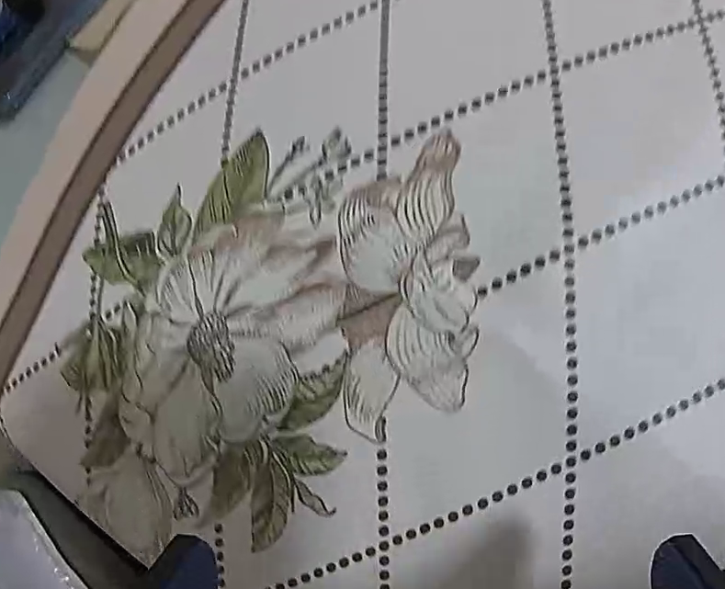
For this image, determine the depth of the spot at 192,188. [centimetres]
~20 centimetres
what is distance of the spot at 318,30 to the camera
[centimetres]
~19 centimetres
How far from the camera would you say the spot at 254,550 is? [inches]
~7 inches
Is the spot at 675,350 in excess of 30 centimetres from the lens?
nope
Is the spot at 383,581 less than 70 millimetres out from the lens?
nope
